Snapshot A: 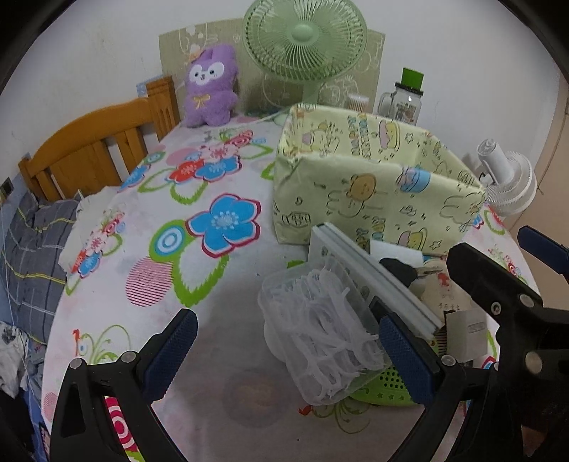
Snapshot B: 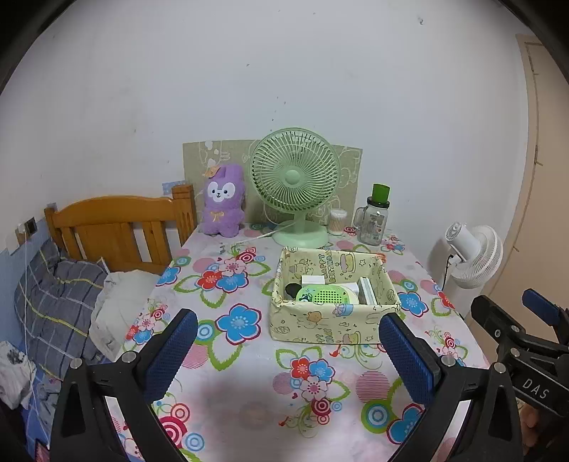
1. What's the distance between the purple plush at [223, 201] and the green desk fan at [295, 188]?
About 24.1 centimeters.
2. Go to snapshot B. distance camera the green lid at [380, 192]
The camera is 57.6 centimeters from the green lid at [380, 192].
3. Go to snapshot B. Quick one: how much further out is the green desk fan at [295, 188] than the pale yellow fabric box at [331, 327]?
17.7 centimeters farther.
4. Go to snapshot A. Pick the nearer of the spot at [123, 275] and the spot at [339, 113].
The nearer one is the spot at [123, 275].
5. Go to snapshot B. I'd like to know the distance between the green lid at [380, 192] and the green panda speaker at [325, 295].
It comes to 38.2 centimeters.
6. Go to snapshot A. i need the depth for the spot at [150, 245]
The camera is 20.8 centimeters from the spot at [150, 245].
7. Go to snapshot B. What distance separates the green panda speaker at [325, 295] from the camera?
36.0 centimeters, roughly.
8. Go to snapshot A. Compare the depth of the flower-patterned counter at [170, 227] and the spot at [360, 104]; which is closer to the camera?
It looks like the flower-patterned counter at [170, 227] is nearer.
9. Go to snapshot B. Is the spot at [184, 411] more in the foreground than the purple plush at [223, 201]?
yes
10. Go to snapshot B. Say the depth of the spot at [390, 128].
Around 60.1 centimeters.
